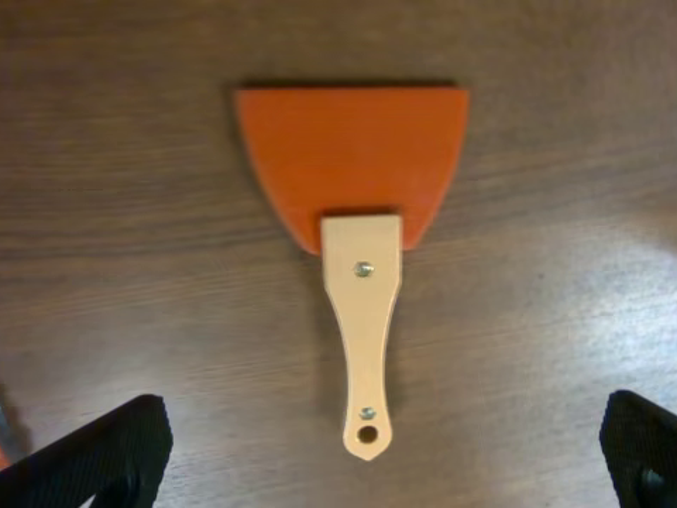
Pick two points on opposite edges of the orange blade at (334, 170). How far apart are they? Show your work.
Real size ~ 8.5 cm
Opposite edges: (255, 170), (454, 170)
Size in pixels = 454 - 255 = 199 px
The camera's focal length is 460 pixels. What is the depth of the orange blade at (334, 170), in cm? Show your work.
Distance from the camera = focal length * real size / size in pixels = 460 * 8.5 / 199 = 19.6 cm
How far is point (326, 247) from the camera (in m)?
0.197
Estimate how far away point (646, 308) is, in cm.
24.9
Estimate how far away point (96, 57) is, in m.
0.179
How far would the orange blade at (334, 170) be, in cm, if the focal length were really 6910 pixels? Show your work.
Distance from the camera = focal length * real size / size in pixels = 6910 * 8.5 / 199 = 295.2 cm
